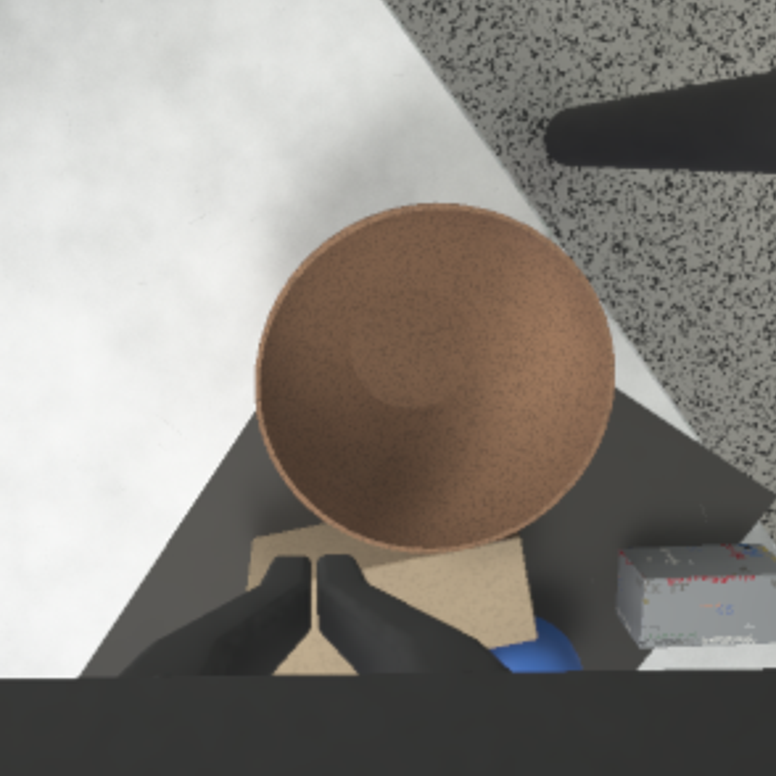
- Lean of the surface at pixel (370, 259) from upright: 47°
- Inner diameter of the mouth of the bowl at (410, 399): 15.7 cm
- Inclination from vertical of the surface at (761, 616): 90°
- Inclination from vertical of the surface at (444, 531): 6°
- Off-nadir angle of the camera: 17°
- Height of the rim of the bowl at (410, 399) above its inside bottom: 7.4 cm
